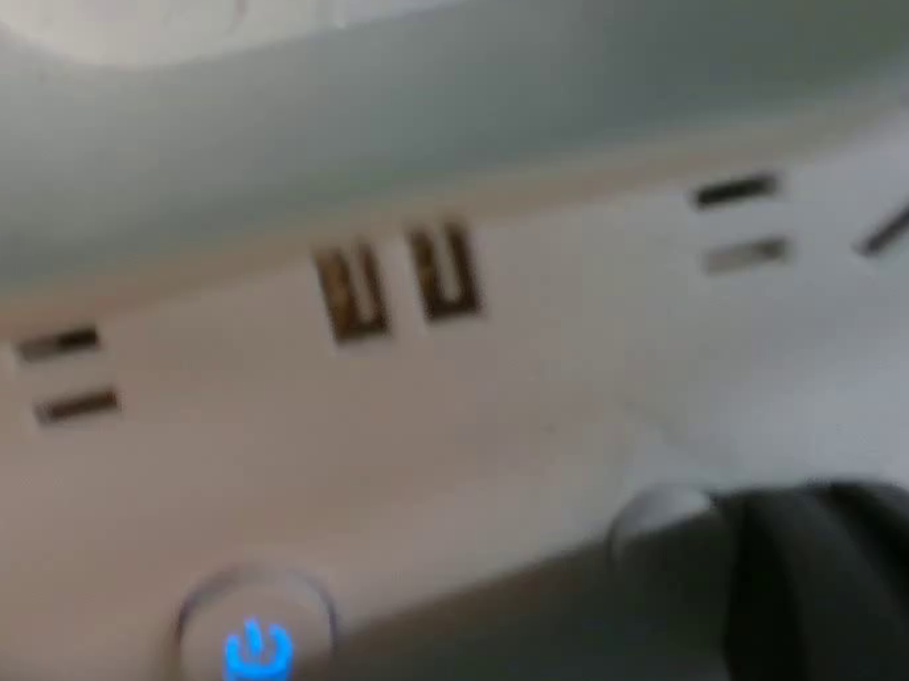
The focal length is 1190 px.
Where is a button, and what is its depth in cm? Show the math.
Location: (261, 612)
Edge pixels: (180, 636), (335, 636)
Span in the image = 335 - 180 = 155 px
Actual span ≈ 1.5 cm
Distance = focal length × actual span / span in the image = 1190 × 1.5 / 155 = 11.5 cm
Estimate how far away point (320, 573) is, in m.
0.119
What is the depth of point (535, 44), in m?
0.099
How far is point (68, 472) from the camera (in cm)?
11.3
